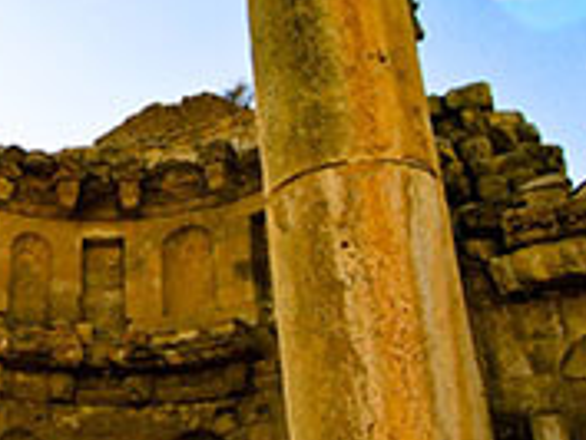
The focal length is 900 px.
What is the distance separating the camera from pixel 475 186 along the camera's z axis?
1395 centimetres

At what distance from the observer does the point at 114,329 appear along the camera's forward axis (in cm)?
1655

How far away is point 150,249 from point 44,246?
2.04m

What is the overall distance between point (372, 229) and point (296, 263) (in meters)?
0.36

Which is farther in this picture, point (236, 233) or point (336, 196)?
point (236, 233)

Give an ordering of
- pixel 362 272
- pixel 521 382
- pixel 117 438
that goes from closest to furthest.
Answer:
pixel 362 272, pixel 521 382, pixel 117 438

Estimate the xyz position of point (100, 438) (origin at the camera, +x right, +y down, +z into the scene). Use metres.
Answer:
(-3.37, 3.89, 15.75)

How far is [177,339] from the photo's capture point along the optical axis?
51.0ft

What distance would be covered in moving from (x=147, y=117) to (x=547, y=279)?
10703 millimetres

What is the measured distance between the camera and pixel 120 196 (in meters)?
17.0

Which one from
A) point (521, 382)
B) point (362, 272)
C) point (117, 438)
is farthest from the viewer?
point (117, 438)

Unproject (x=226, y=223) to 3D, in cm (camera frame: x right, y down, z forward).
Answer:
(-128, 7, 1703)

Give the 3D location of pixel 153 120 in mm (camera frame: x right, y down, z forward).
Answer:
(-3180, -2275, 20628)

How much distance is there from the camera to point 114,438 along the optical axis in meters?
15.8

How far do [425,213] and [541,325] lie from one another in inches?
354

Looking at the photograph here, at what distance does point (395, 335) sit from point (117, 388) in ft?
41.8

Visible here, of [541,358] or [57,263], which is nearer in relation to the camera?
[541,358]

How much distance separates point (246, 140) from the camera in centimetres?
1824

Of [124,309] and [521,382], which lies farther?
[124,309]

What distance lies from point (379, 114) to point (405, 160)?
24 centimetres

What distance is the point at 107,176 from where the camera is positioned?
55.6 ft

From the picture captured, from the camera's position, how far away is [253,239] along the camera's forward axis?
16813 mm

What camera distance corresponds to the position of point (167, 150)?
18445 millimetres
